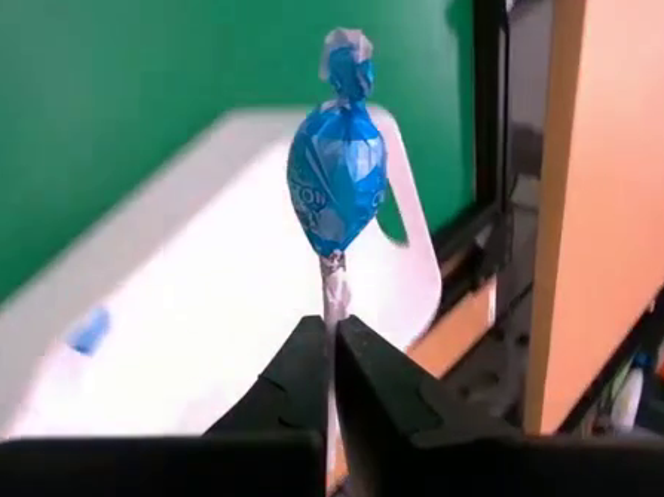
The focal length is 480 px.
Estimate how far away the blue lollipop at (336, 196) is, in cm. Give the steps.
Physical size: about 1.7 cm
Edges: (291, 196), (382, 196)
Size in pixels = 382 - 291 = 91 px
Distance = focal length * physical size / size in pixels = 480 * 1.7 / 91 = 9.0 cm
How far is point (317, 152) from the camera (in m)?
0.086
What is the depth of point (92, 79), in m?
0.192
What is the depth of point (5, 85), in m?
0.174
